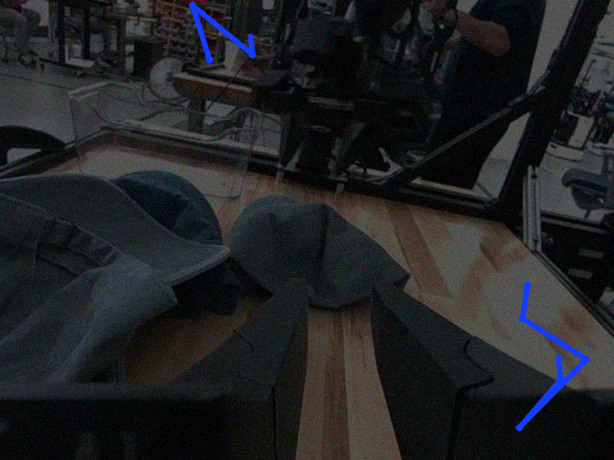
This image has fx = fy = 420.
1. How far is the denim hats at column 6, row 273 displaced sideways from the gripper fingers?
Left: 0.21 m.
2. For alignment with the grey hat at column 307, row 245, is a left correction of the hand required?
Yes.
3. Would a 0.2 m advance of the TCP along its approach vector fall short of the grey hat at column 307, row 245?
Yes.
